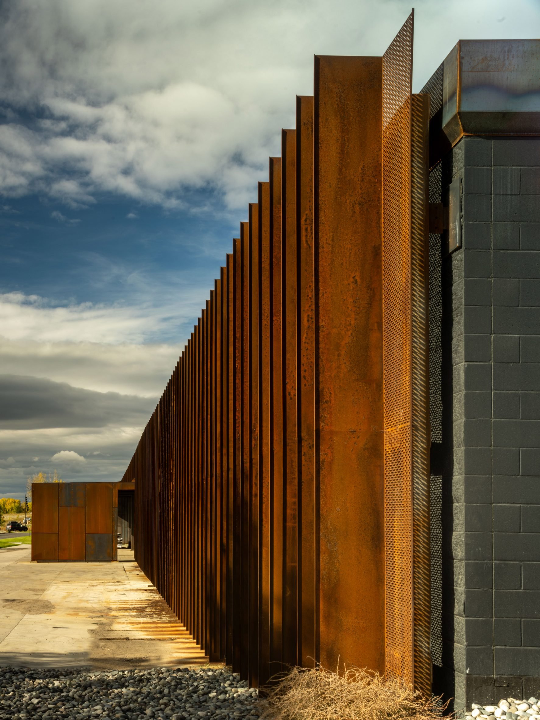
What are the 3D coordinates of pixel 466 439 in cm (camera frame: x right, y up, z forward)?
(143, -58, 538)

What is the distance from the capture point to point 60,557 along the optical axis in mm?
27328

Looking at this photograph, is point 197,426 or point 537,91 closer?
point 537,91

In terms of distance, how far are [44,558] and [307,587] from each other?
925 inches

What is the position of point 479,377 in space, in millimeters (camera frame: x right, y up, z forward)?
(1538, -129, 5426)

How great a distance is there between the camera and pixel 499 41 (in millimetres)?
5570

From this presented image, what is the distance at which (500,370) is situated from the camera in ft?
17.8

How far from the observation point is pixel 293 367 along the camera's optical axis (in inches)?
257

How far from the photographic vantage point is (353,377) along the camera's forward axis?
6051mm

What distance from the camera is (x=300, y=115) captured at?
21.3ft

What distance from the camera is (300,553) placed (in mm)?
6129

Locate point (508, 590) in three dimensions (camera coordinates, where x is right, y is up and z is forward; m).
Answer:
(1.70, -1.65, 5.28)

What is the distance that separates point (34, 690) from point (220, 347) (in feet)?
14.0

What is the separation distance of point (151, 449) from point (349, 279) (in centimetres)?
1460

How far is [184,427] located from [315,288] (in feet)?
23.1

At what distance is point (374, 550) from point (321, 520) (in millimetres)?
487

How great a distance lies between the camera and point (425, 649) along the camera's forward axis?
540 centimetres

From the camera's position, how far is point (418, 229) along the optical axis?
567cm

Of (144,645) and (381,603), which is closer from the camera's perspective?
(381,603)

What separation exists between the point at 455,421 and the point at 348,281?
57.7 inches

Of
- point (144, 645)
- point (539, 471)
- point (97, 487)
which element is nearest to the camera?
point (539, 471)

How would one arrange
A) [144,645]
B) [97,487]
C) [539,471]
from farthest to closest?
[97,487]
[144,645]
[539,471]
